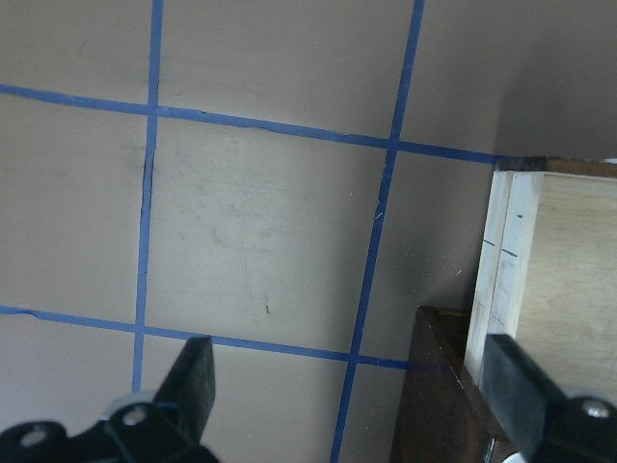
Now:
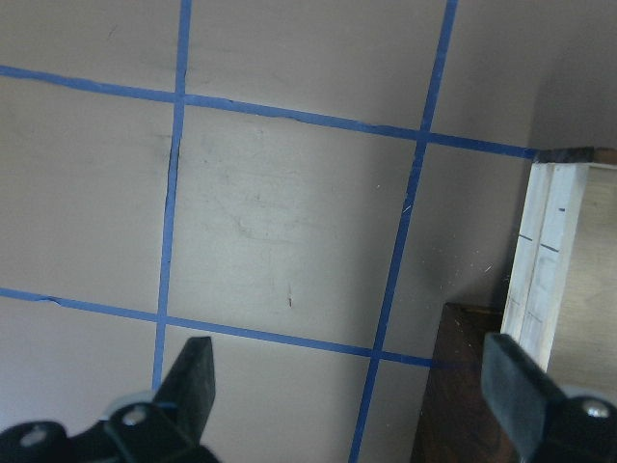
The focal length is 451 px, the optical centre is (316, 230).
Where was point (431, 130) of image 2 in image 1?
[400, 139]
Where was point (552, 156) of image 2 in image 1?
[511, 164]
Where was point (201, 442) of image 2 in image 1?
on the gripper
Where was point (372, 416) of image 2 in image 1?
[351, 419]
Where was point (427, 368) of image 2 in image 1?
[403, 371]
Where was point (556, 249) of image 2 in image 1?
[515, 254]
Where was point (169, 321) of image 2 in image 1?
[146, 331]
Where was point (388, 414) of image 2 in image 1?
[366, 416]
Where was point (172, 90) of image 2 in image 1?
[144, 102]
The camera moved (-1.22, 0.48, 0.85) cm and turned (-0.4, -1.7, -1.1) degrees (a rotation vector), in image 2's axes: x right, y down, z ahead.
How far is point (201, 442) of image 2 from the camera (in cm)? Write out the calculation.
Match in image 1: it moves with the camera, so can't triangulate
Depth ~ 53.3 cm
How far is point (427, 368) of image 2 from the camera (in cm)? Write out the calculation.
Match in image 1: (403, 371)
Lens distortion: small
Without the rotation = (403, 371) rotated by (0.4, 1.7, 1.1) degrees = (414, 370)
Parallax in x = 414 - 427 = -13 px
Pixels from centre = 414 - 316 = 98 px
Depth = (focal length * move right - pixels from centre * move ahead) / parallax = (451 * (-1.22) - 98 * 0.85) / (-13) = (-550.22 - 83.3) / (-13) = -633.52 / (-13) = 48.7 cm
